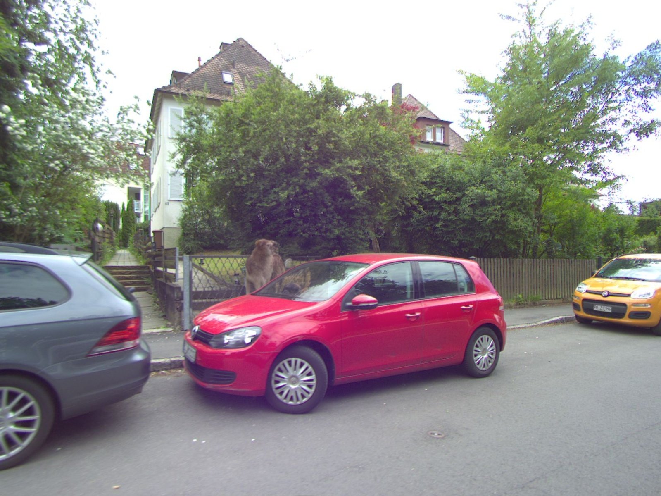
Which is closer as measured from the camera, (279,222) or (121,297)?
(121,297)

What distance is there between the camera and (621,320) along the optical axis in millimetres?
8484

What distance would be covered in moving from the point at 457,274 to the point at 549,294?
841 centimetres

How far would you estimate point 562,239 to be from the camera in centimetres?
1418

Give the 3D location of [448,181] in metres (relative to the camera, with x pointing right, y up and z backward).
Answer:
(3.57, 1.94, -12.59)

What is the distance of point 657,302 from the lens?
820 centimetres

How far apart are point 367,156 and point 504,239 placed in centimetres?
561

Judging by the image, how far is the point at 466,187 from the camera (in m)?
11.7

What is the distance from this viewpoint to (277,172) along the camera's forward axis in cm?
812

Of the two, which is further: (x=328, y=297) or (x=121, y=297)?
(x=328, y=297)

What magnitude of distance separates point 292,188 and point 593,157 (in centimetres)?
1241

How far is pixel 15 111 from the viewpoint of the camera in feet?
15.3

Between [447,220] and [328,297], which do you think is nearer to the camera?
[328,297]

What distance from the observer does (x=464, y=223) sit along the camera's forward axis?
12.2 metres

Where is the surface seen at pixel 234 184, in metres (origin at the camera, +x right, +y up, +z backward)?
(-2.22, 1.40, -9.23)

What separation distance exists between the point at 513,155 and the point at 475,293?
8.75m

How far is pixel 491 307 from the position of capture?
209 inches

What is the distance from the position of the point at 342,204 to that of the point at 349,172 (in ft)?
2.92

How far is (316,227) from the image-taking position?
27.7 ft

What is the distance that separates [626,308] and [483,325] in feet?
16.0

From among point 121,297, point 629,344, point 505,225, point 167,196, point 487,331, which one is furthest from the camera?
point 167,196

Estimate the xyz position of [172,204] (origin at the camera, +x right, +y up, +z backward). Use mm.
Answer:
(-7654, 2023, -19309)

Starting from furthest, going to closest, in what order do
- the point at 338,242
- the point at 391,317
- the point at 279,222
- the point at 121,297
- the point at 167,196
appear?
the point at 167,196 → the point at 338,242 → the point at 279,222 → the point at 391,317 → the point at 121,297
